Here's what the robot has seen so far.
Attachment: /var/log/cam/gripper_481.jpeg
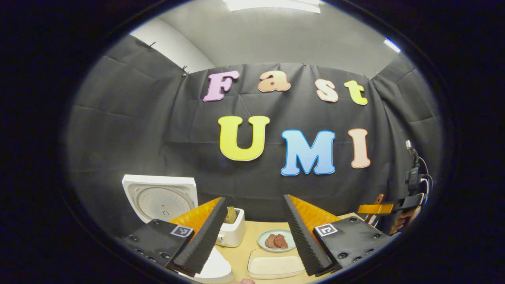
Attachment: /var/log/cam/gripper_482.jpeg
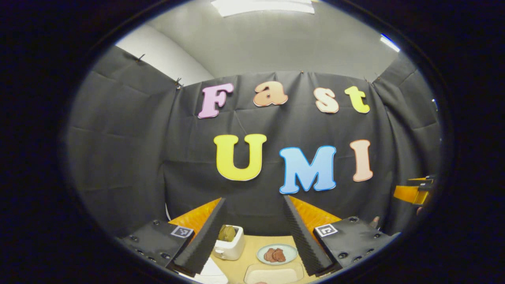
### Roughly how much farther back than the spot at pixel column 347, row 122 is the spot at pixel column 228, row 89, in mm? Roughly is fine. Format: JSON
{"value_mm": 239}

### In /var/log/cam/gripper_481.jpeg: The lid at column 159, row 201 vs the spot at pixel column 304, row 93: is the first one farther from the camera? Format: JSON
{"value": false}

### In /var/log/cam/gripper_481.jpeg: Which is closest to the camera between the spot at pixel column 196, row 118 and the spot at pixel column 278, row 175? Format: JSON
{"value": "spot at pixel column 278, row 175"}

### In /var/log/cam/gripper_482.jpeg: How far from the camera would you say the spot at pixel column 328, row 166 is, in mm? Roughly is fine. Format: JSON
{"value_mm": 691}

